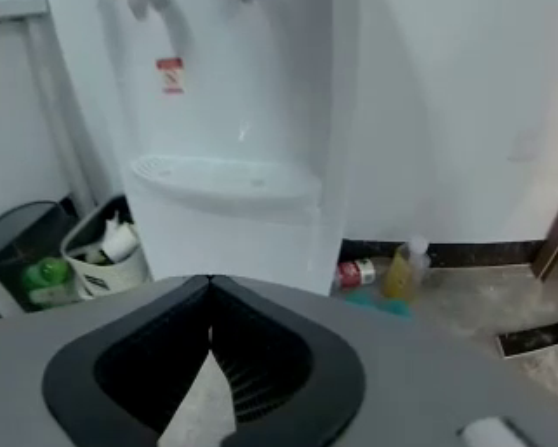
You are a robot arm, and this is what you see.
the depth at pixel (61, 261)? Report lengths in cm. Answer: About 50.5 cm.
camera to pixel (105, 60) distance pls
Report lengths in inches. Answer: About 8.3 in.
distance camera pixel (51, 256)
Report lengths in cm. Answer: About 48.2 cm.
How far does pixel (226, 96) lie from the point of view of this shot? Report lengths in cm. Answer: About 25.2 cm.
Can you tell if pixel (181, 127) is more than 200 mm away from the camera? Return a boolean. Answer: True
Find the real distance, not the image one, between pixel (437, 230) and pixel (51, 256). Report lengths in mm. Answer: About 925 mm.
